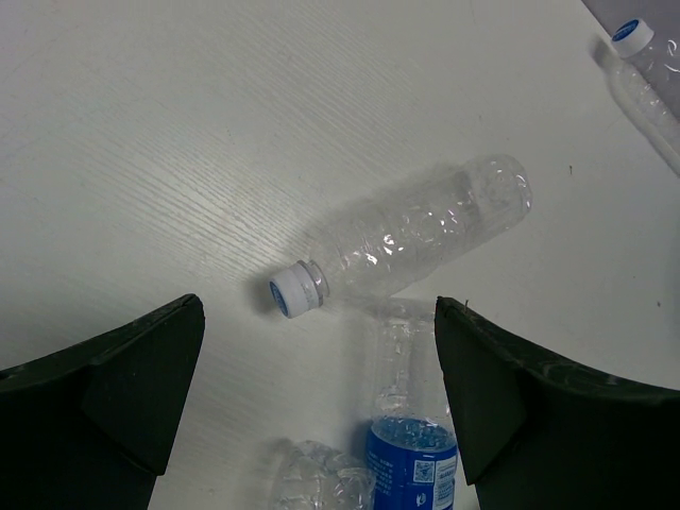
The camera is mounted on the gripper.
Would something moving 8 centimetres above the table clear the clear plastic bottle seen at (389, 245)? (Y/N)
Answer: Y
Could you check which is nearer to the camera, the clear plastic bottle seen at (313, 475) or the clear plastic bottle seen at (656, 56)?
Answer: the clear plastic bottle seen at (313, 475)
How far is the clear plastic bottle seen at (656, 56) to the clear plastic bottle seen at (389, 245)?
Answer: 42.0 centimetres
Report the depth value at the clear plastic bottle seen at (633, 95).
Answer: 46.3 centimetres
